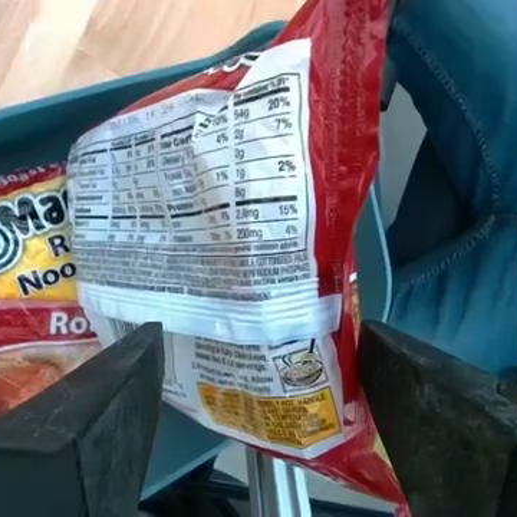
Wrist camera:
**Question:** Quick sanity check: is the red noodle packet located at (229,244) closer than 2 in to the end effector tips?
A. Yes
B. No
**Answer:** A

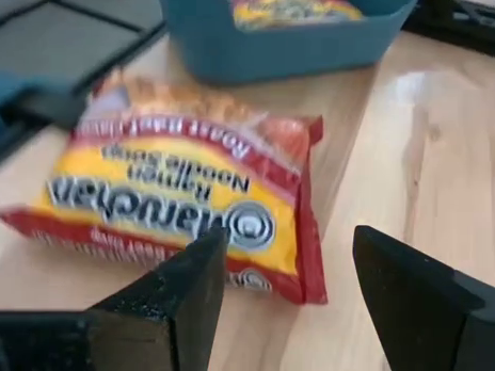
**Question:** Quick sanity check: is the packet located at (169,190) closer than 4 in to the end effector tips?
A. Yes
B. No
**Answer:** A

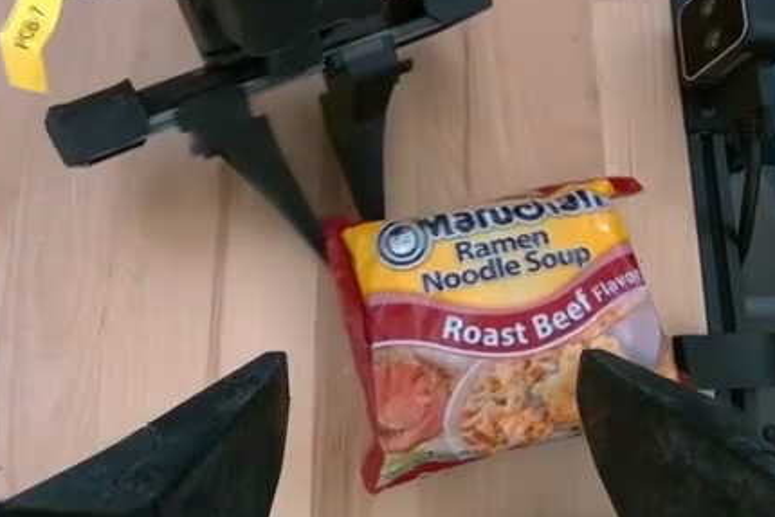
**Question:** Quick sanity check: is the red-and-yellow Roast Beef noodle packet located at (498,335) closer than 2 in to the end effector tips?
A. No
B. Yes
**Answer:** A

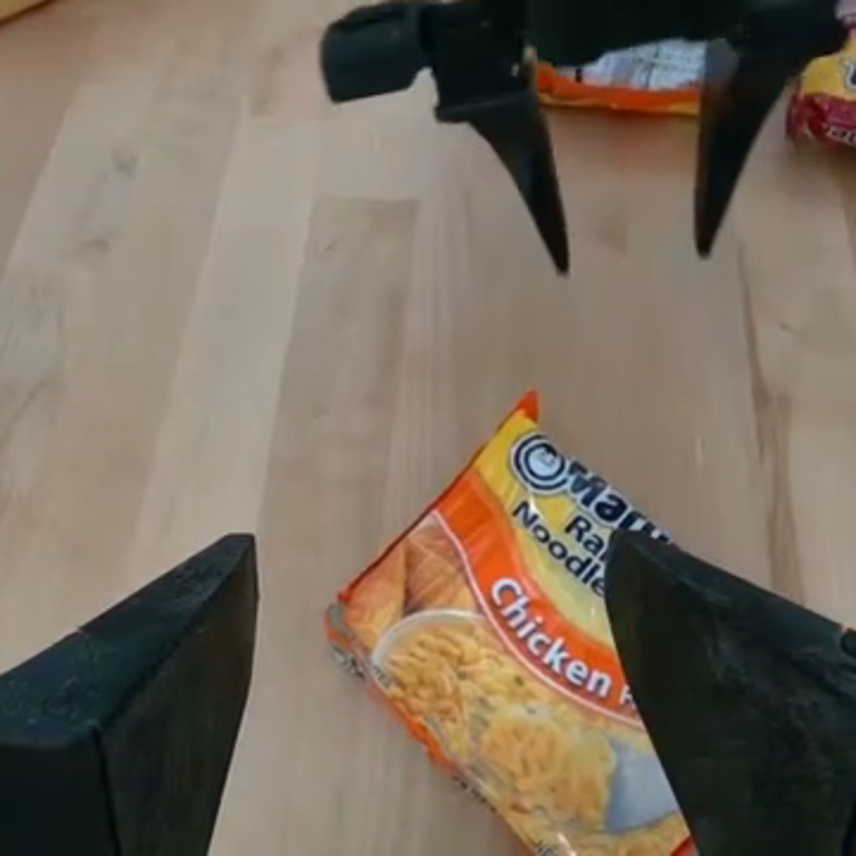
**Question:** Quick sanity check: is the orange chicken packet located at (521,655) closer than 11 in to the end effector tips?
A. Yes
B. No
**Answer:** A

